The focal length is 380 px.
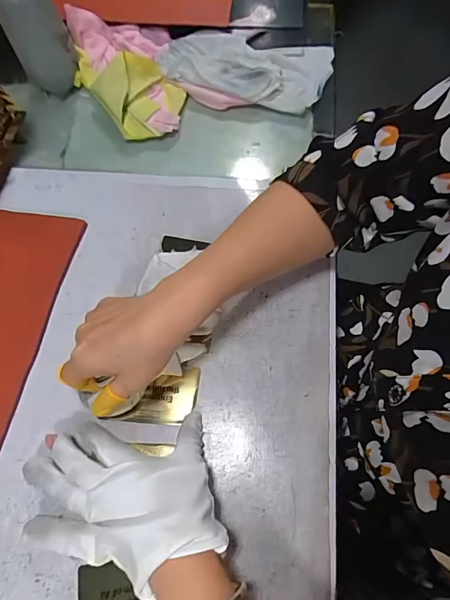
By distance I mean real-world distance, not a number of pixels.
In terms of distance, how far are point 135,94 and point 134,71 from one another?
1.26 inches

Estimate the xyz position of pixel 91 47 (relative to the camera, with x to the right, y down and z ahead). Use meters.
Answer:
(-0.175, -0.332, 0.556)

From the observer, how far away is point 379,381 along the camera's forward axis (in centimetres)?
23.8

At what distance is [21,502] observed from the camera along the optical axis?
30.6 centimetres

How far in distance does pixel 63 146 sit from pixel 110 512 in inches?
16.85

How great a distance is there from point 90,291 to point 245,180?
0.680 ft

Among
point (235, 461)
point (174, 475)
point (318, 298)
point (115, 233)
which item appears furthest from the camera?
point (115, 233)

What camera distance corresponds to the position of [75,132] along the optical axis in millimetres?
507

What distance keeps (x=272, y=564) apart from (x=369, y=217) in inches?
11.19

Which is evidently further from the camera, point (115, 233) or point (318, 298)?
point (115, 233)

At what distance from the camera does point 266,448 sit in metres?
0.308

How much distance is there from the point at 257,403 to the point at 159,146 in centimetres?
33.3

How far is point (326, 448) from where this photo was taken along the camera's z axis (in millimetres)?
303

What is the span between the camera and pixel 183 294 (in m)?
0.284

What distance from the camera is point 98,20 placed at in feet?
1.778

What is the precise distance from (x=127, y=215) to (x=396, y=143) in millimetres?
283

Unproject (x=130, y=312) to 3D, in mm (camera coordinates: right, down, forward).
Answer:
(-71, 11, 293)

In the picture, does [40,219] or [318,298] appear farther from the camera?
[40,219]

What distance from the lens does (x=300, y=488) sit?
0.290 meters

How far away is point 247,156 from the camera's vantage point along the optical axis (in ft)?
1.528

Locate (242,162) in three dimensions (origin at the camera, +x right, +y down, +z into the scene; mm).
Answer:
(22, -155, 458)

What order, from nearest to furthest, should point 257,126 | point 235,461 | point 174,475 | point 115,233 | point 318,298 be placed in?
point 174,475, point 235,461, point 318,298, point 115,233, point 257,126

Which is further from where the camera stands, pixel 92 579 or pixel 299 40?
pixel 299 40
